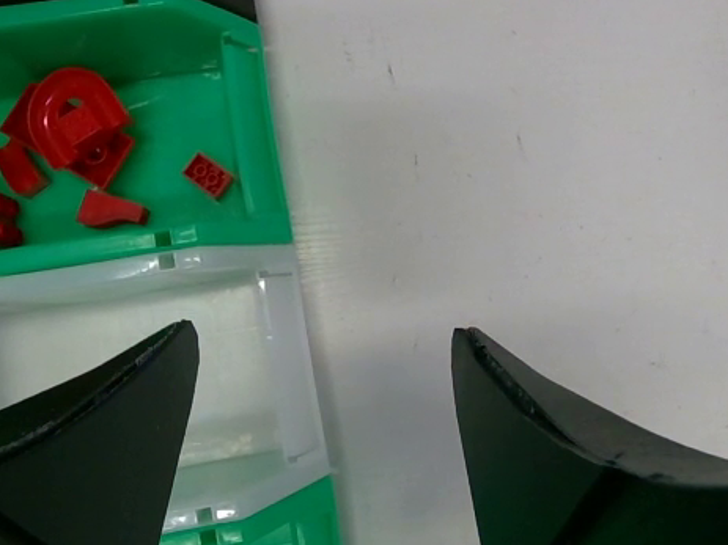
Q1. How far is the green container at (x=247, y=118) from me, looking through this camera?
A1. The green container at (x=247, y=118) sits about 31.0 cm away.

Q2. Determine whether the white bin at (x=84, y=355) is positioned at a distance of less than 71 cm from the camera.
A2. Yes.

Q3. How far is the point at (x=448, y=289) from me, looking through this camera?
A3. 35.8 cm from the camera.

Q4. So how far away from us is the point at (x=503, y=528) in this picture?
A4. Maybe 10.3 cm.

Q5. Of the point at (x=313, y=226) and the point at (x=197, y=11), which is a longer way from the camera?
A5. The point at (x=313, y=226) is further.

